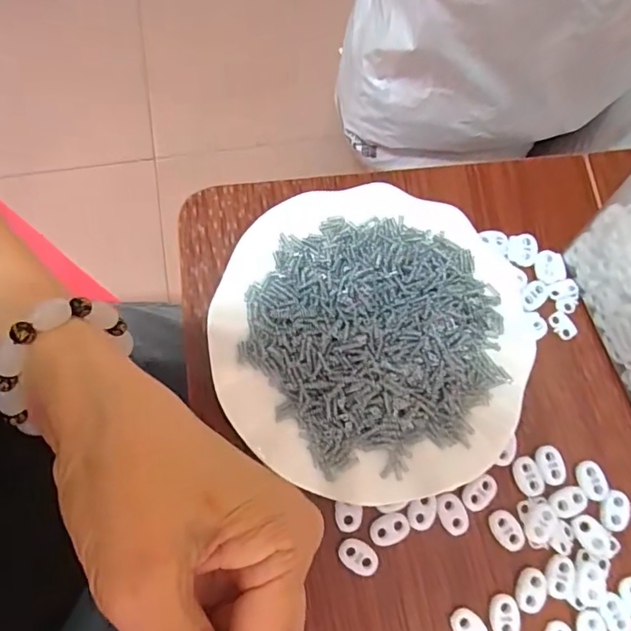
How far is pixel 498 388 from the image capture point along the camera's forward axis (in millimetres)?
305

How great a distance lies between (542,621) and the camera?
0.946 ft

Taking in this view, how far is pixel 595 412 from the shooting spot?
33.2cm

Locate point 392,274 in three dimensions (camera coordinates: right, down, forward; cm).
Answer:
(4.7, -2.5, 31.9)

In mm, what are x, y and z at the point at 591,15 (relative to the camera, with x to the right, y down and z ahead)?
(232, -252, 436)

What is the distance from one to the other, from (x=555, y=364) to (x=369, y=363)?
12.5 cm

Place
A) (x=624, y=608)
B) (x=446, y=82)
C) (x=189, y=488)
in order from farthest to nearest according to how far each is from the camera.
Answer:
(x=446, y=82), (x=624, y=608), (x=189, y=488)

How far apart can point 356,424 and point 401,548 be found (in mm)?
74

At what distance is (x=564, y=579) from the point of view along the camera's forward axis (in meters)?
0.29

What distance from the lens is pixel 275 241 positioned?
320mm

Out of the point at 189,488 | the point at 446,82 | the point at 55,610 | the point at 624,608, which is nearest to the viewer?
the point at 189,488

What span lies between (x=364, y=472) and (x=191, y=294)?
153mm

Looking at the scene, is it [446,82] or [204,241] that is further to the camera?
[446,82]

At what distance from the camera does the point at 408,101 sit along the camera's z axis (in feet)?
2.24

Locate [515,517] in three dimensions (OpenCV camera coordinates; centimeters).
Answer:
(11.6, 11.7, 30.2)

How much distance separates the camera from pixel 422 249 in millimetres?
321

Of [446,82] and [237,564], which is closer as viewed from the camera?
[237,564]

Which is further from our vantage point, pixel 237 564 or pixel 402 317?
pixel 402 317

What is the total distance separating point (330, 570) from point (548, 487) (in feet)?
0.45

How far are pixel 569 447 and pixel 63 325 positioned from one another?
291 mm

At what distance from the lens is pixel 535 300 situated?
0.34 meters

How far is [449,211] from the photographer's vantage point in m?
0.33
